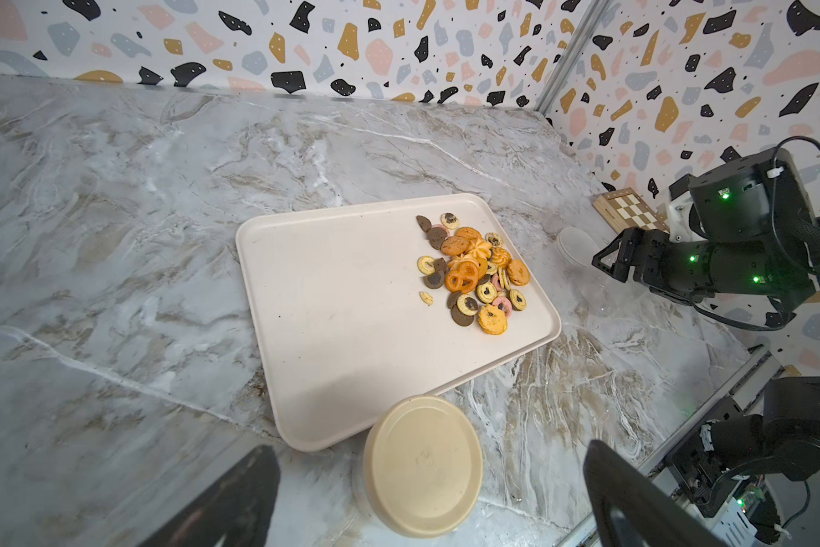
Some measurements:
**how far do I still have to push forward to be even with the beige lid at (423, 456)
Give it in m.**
0.07m

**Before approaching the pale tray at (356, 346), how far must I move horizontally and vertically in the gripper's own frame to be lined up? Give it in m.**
Left 0.08m / down 0.12m

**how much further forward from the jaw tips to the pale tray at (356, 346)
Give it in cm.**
21cm

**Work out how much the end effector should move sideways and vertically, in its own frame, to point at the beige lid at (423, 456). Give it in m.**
Left 0.01m / down 0.10m

